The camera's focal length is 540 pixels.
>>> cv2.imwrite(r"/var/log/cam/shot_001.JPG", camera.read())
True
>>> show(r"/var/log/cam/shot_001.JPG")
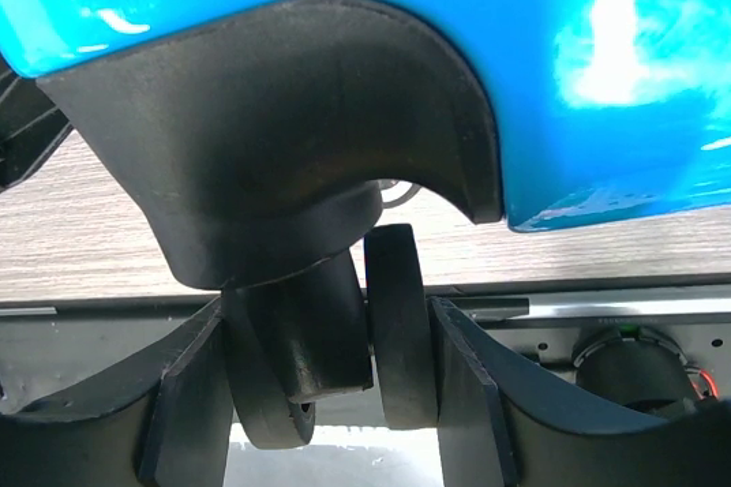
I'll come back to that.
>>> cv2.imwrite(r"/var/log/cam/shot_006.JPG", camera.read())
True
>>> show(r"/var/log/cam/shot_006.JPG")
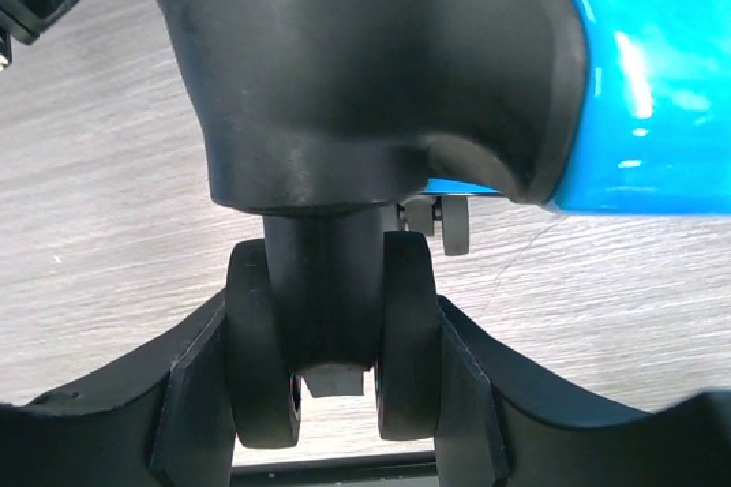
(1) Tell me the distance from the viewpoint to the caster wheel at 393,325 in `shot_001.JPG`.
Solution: That's 116 mm.
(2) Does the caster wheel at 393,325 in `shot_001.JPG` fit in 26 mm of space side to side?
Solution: Yes
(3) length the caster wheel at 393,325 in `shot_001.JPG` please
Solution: About 48 mm.
